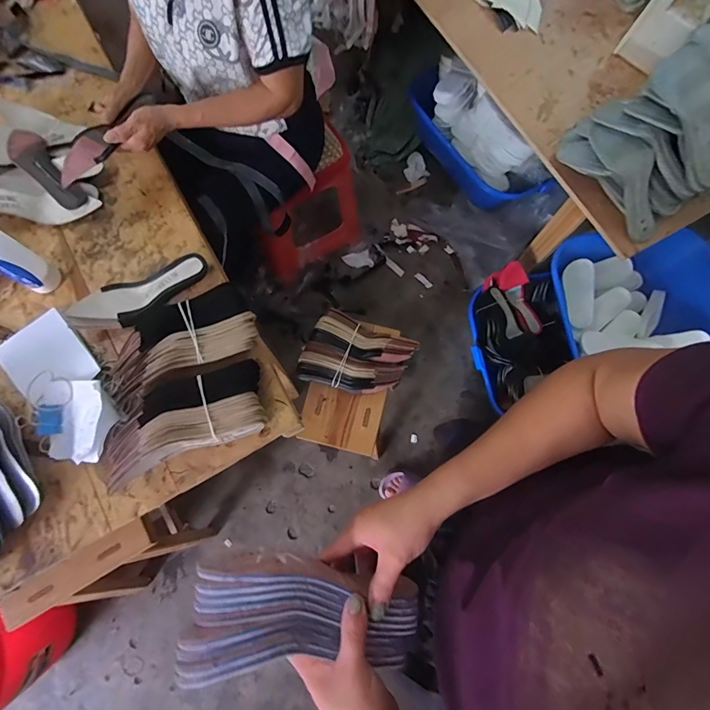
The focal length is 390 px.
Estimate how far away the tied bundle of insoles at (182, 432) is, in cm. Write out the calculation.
Edges: (103, 451), (258, 388)
Actual span: about 27.7 cm
Span in pixels = sqrt((258 - 103)^2 + (451 - 388)^2) = 167 px
Depth = focal length * actual span / span in pixels = 390 * 27.7 / 167 = 64.7 cm
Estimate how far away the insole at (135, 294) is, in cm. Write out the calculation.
Edges: (67, 323), (207, 270)
Actual span: about 27.6 cm
Span in pixels = sqrt((207 - 67)^2 + (323 - 270)^2) = 150 px
Depth = focal length * actual span / span in pixels = 390 * 27.6 / 150 = 71.8 cm
